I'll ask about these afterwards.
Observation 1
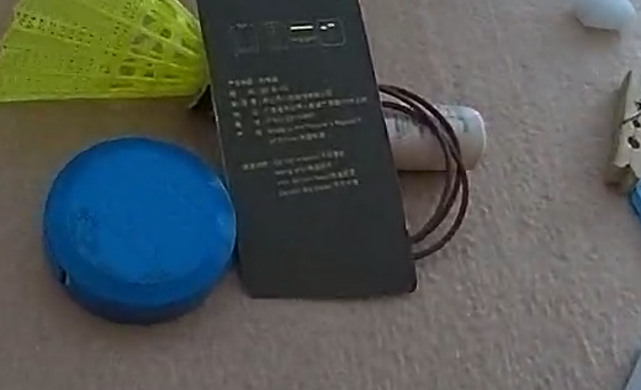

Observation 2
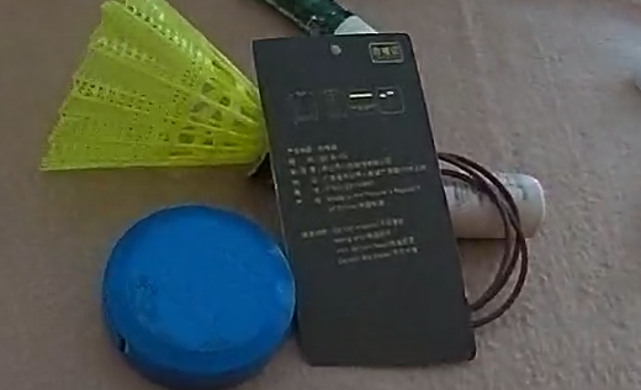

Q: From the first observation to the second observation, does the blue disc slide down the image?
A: yes
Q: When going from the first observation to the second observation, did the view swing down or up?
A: up
